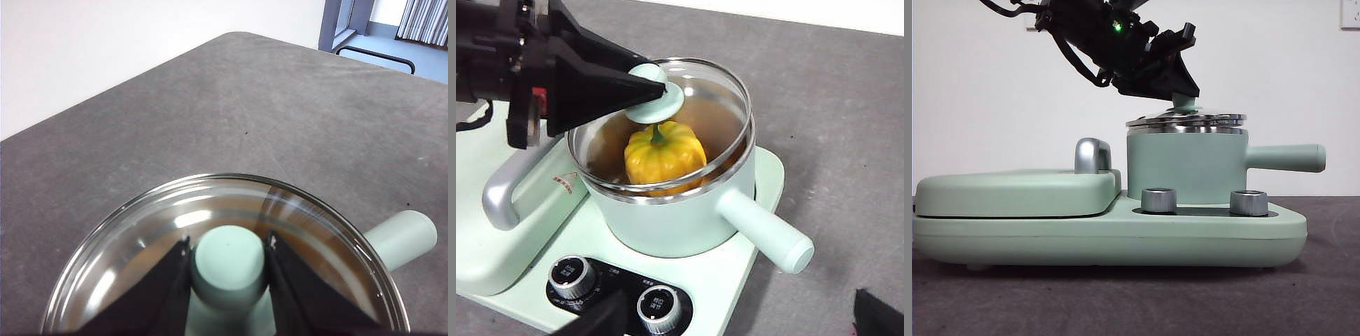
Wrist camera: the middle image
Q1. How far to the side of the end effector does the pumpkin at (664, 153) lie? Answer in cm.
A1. 7.1 cm left

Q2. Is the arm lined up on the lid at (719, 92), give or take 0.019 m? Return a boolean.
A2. False

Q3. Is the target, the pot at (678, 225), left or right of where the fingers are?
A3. Left

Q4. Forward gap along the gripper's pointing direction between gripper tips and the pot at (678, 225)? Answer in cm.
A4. 20.2 cm

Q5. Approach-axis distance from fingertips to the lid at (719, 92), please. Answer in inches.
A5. 11.4 in

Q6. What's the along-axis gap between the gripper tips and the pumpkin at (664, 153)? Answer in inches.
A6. 10.7 in

